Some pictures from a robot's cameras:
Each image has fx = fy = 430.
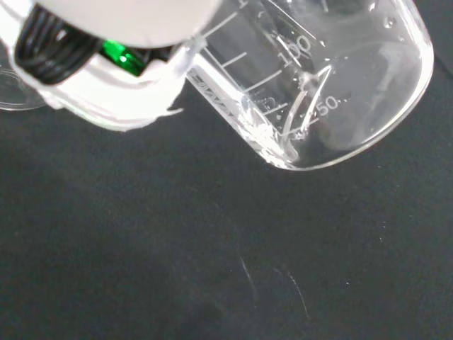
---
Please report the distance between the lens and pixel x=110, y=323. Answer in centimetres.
Roughly 21.0cm
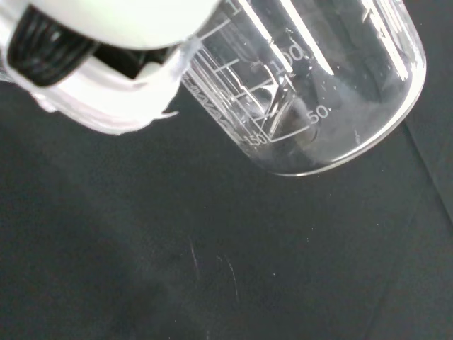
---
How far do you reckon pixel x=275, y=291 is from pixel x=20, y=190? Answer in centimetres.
Roughly 20.7cm
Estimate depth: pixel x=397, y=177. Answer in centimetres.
Roughly 49.7cm
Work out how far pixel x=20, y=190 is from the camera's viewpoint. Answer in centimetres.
Roughly 22.2cm
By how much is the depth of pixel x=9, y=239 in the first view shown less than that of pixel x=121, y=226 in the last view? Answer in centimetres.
6.1cm
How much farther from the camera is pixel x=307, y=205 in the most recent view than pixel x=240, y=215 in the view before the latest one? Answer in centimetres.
11.3cm
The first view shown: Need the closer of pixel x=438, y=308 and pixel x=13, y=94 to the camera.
Pixel x=13, y=94
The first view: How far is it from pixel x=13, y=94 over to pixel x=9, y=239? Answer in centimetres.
Roughly 7.1cm
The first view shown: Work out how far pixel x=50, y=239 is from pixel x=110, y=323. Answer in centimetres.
Roughly 4.9cm
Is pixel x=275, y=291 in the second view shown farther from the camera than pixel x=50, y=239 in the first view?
Yes
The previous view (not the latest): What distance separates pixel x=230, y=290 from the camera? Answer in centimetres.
Roughly 25.0cm
